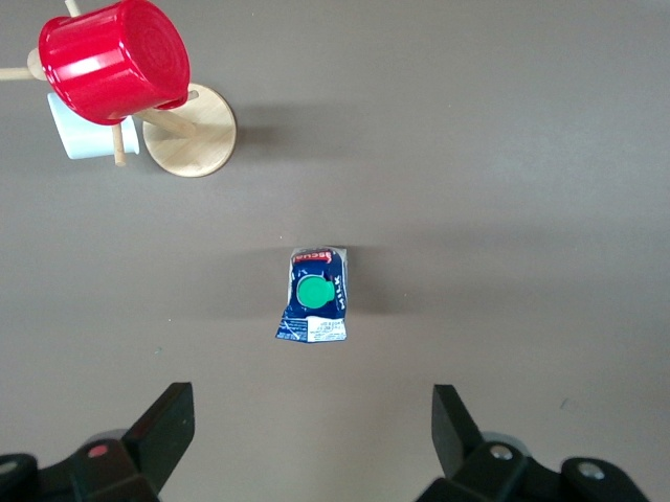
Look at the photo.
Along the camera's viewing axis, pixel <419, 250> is 585 mm out.
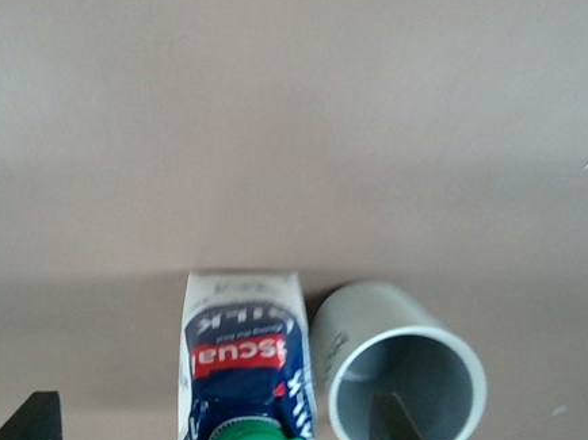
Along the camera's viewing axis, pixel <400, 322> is 288 mm out.
